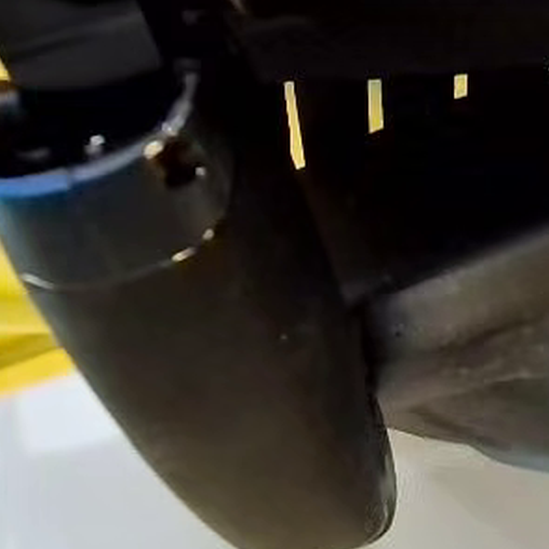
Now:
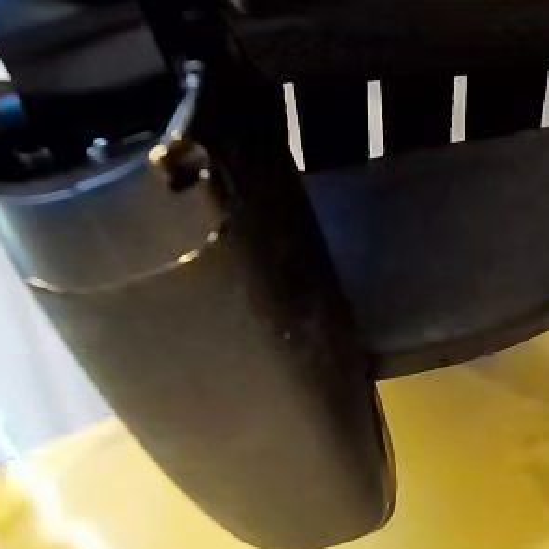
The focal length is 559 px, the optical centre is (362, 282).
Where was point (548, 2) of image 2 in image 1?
on the gripper
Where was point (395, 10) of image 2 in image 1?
on the gripper
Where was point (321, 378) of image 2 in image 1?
on the gripper
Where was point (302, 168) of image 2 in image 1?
on the gripper
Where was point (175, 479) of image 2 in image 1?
on the gripper
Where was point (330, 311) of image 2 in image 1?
on the gripper
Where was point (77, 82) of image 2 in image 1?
on the gripper
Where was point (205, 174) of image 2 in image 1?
on the gripper
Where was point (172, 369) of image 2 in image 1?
on the gripper
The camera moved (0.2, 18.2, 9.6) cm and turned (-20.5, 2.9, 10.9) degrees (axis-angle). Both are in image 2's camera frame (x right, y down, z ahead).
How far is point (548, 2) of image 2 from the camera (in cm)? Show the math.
In image 1: it moves with the camera, so can't triangulate
Estimated depth: about 6.4 cm
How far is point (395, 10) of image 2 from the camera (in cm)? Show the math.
In image 1: it moves with the camera, so can't triangulate
Estimated depth: about 6.2 cm
